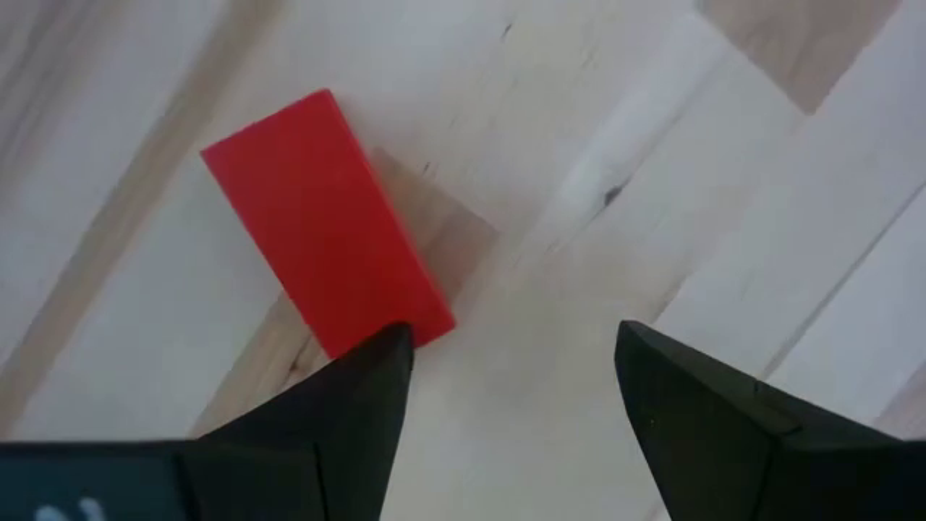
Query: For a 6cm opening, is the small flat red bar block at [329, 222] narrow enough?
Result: Yes.
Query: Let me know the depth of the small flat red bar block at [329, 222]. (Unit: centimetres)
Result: 9.1cm.
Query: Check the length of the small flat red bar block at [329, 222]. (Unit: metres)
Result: 0.046m.
